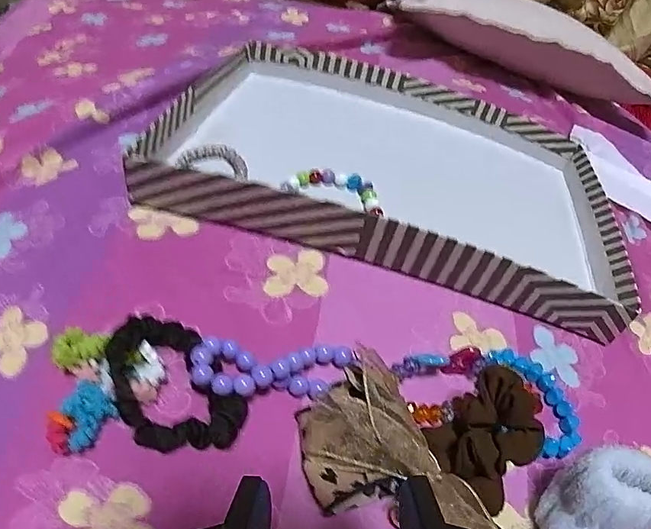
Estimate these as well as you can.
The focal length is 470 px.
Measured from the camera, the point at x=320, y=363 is 21.9 cm away.
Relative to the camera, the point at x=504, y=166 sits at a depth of 39.8 cm.
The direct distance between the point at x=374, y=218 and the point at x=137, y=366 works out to 13.9 cm.
